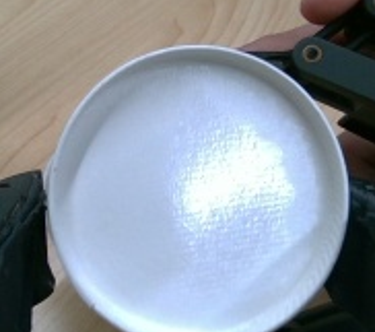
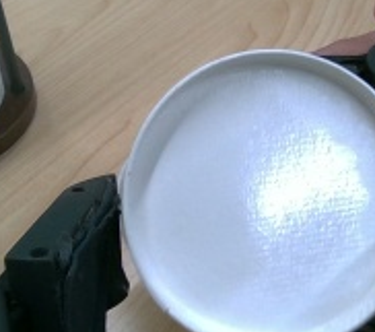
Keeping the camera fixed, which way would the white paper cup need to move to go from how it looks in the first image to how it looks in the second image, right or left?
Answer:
Right
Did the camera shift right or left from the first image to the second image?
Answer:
Left
